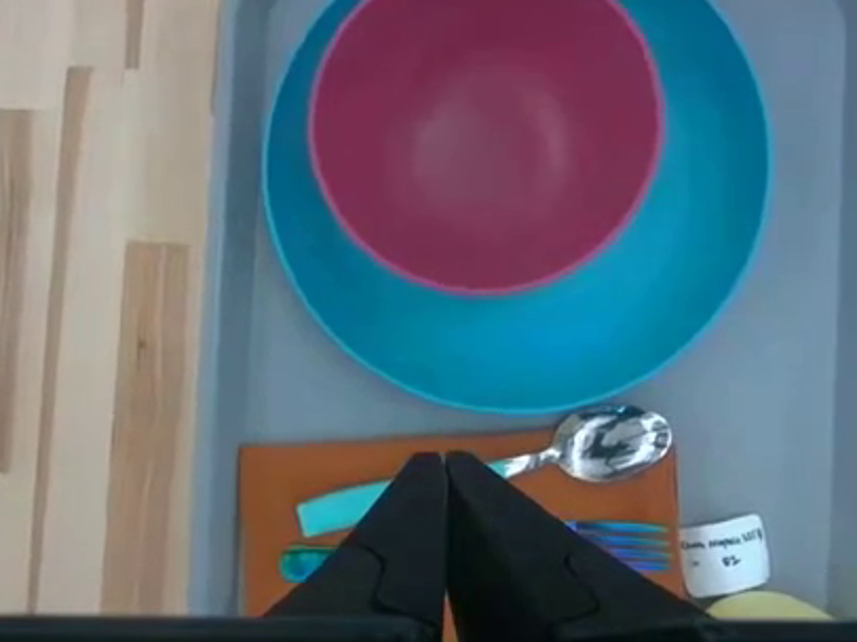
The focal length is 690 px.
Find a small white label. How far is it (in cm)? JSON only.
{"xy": [722, 548], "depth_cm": 35.5}
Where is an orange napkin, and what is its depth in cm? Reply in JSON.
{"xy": [281, 503], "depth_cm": 37.2}
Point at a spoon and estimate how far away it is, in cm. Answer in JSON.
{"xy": [602, 442], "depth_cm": 35.0}
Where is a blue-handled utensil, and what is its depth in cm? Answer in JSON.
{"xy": [627, 537], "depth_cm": 35.3}
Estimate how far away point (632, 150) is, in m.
0.31
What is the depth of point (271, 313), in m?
0.38
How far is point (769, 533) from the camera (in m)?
0.36
